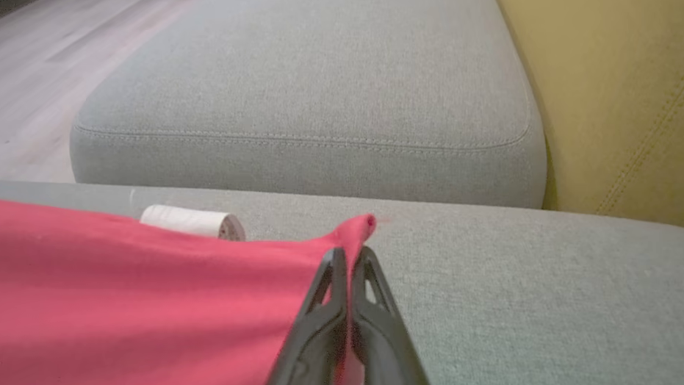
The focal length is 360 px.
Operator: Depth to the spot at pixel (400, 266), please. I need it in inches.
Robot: 7.8 inches
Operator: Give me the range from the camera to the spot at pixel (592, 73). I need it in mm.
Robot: 334 millimetres
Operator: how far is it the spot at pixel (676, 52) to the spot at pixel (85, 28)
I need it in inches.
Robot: 82.5 inches
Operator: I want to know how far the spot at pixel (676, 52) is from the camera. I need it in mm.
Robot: 250 millimetres
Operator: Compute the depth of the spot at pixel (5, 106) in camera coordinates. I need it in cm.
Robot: 118.6 centimetres
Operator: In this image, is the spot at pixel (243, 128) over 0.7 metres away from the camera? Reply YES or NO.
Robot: NO
